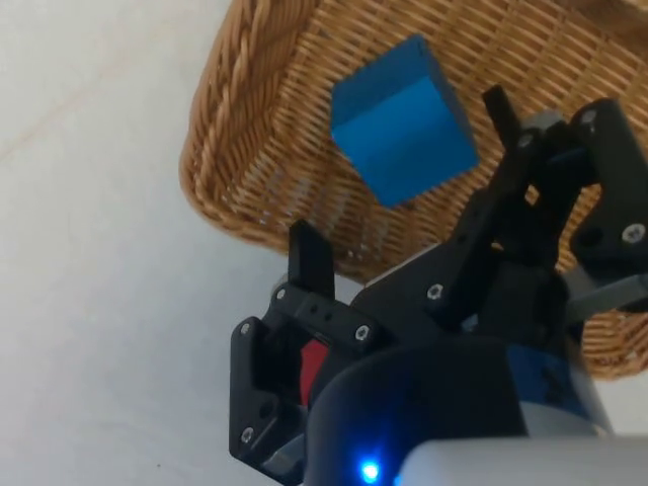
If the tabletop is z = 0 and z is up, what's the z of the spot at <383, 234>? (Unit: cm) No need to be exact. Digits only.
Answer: 4
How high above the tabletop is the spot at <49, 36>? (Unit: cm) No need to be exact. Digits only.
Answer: 0
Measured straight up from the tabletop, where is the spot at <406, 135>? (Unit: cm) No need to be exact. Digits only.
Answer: 7
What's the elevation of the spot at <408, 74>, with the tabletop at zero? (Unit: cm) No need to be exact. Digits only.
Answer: 6
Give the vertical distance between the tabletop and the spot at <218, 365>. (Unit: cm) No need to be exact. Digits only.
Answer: 0
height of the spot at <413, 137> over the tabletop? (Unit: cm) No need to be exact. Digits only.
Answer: 7
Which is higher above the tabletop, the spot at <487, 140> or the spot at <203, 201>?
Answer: spot at <203, 201>
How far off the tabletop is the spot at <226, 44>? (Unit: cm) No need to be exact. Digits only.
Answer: 6
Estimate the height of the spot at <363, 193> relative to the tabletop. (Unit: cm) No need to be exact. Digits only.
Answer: 2
